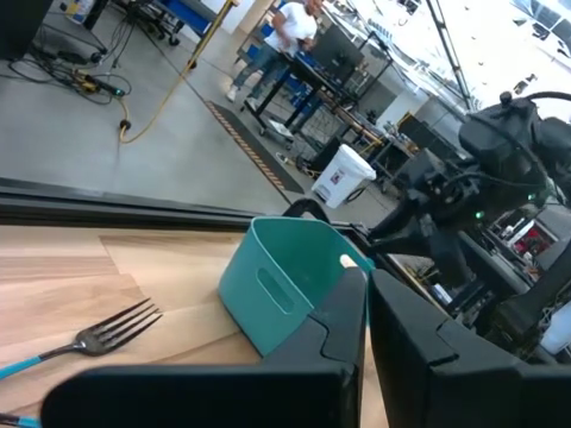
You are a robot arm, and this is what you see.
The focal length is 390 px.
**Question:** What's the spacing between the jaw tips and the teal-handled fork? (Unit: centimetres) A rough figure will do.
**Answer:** 23

